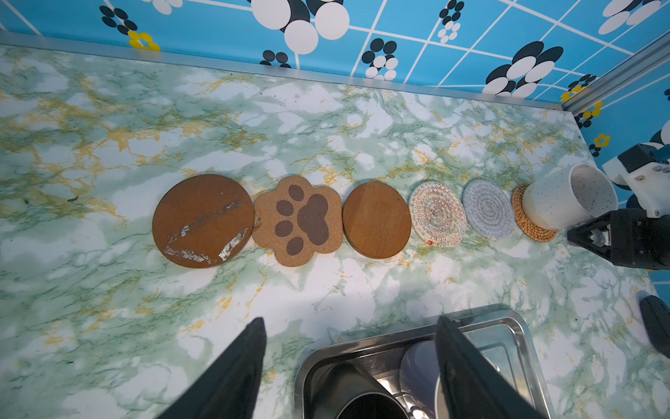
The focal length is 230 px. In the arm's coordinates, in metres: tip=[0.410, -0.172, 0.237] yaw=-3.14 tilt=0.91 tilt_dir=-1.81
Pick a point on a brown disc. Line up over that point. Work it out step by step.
Brown disc: at (203, 215)
Where the gripper would land: (294, 312)
Offset right in the image ≈ -0.121 m
Offset up in the image ≈ 0.105 m
Image right, in the arm's axes = (cos(yaw), sin(yaw)) = (cos(-3.14), sin(-3.14)) = (-1.000, -0.002)
Image up, in the arm's axes = (-sin(yaw), cos(yaw)) = (0.002, -1.000)
Move = offset right × image right + offset up × image up = -0.121 × (-1.000, -0.002) + 0.105 × (0.002, -1.000) = (0.121, -0.105) m
New position = tip + move = (0.410, -0.172) + (0.121, -0.105) = (0.531, -0.277) m
Distance to move = √(0.121² + (-0.105)²) = 0.160 m
Lined up already (within 0.02 m)? 0.160 ≥ 0.02, so no
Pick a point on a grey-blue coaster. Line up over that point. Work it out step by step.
Grey-blue coaster: at (489, 213)
Where the gripper would land: (294, 312)
Offset right in the image ≈ 0.328 m
Offset up in the image ≈ 0.147 m
Image right, in the arm's axes = (cos(yaw), sin(yaw)) = (cos(-3.14), sin(-3.14)) = (-1.000, -0.002)
Image up, in the arm's axes = (-sin(yaw), cos(yaw)) = (0.002, -1.000)
Move = offset right × image right + offset up × image up = 0.328 × (-1.000, -0.002) + 0.147 × (0.002, -1.000) = (-0.328, -0.148) m
New position = tip + move = (0.410, -0.172) + (-0.328, -0.148) = (0.082, -0.320) m
Distance to move = √((-0.328)² + (-0.148)²) = 0.360 m
Lined up already (within 0.02 m)? 0.360 ≥ 0.02, so no
